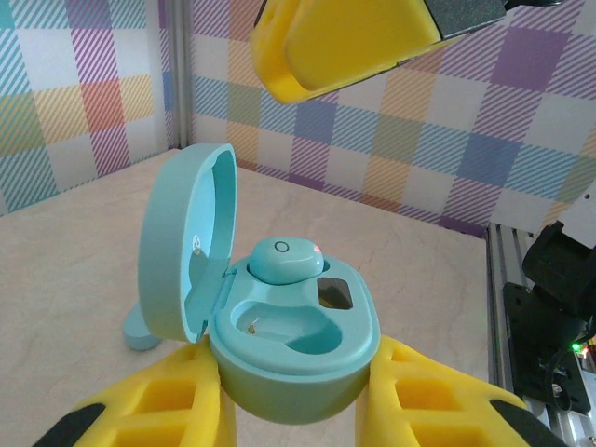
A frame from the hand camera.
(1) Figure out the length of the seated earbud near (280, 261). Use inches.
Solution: 0.8 inches.
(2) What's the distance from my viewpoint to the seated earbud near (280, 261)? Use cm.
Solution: 9.7 centimetres.
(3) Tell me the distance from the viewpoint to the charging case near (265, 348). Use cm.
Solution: 7.1 centimetres.
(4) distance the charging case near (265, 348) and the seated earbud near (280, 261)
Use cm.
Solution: 3.0 centimetres.
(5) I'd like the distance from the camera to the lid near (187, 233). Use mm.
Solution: 62 millimetres.
